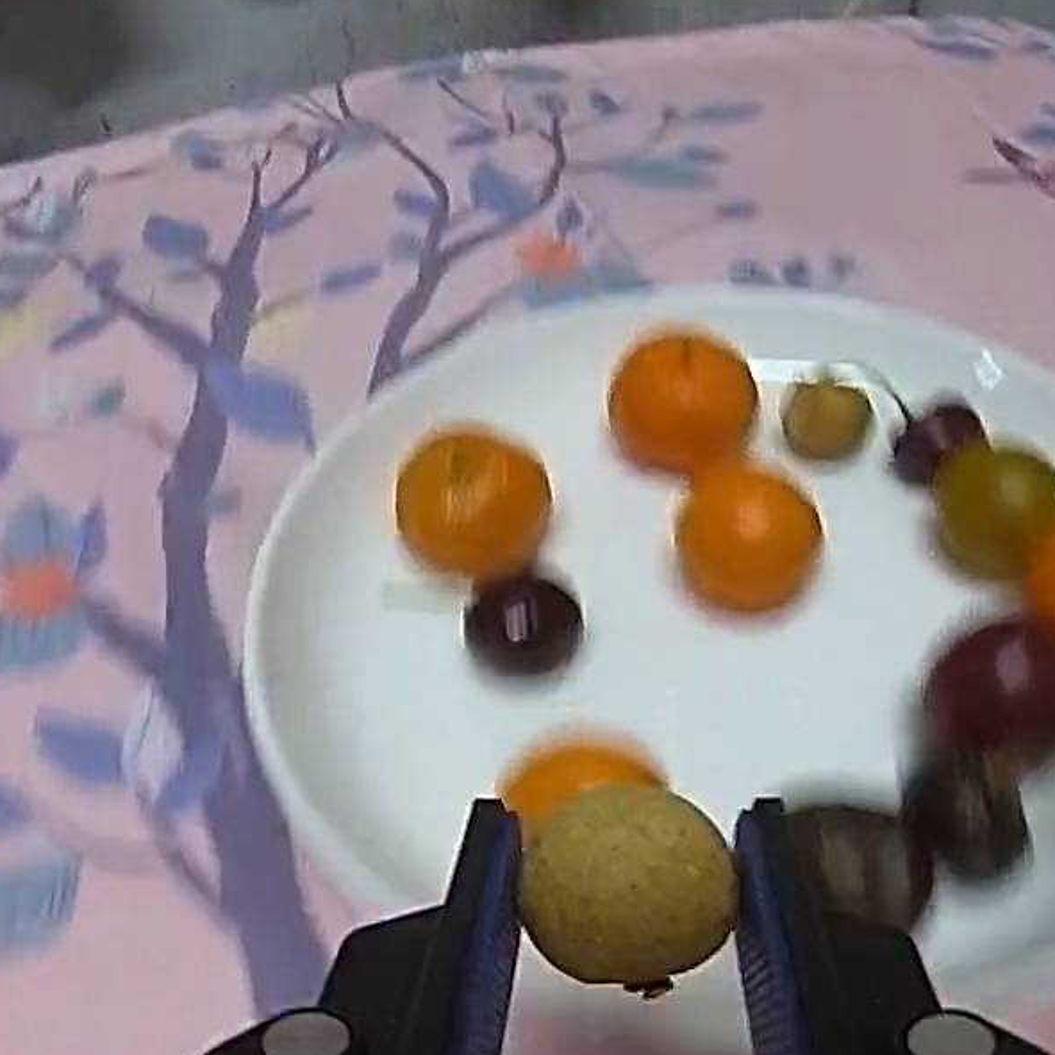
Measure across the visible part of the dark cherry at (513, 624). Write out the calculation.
True size ≈ 2.9 cm
Opposite edges: (465, 624), (582, 624)
Size in pixels = 582 − 465 = 117 px
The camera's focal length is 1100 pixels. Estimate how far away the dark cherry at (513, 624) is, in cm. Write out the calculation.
Distance from the camera = focal length × true size ÷ size in pixels = 1100 × 2.9 ÷ 117 = 27.3 cm
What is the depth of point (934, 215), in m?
0.468
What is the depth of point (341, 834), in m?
0.218
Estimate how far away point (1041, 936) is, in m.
0.210
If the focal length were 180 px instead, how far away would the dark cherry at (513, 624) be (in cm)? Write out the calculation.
Distance from the camera = focal length × true size ÷ size in pixels = 180 × 2.9 ÷ 117 = 4.5 cm
